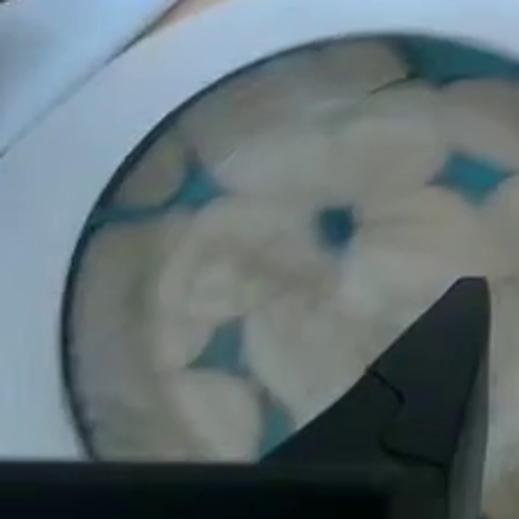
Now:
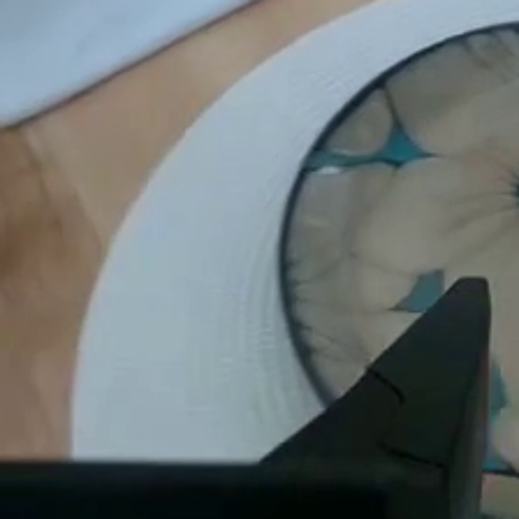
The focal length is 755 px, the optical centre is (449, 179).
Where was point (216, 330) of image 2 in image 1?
[10, 404]
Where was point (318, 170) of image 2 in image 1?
[105, 225]
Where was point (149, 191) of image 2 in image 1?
out of view
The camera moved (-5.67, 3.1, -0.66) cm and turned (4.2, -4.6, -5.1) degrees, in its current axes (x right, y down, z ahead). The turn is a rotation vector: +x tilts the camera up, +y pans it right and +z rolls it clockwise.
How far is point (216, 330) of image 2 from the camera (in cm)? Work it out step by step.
Same point in image 1: (10, 404)
Lens distortion: too large to triangulate
Estimated depth ≈ 28.1 cm
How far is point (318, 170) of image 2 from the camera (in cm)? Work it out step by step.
Same point in image 1: (105, 225)
Lens distortion: small
Corrected for the turn = (105, 225) rotated by (-4.2, 4.6, 5.1) degrees = (169, 251)
Shift in x = 169 - 318 = -149 px
Pixels from centre = 169 - 449 = -280 px
Depth = (focal length × move right - pixels from centre × move ahead) / shift = (755 × (-5.67) - (-280) × (-0.66)) / (-149) = (-4280.85 - 184.8) / (-149) = -4465.65 / (-149) = 30.0 cm
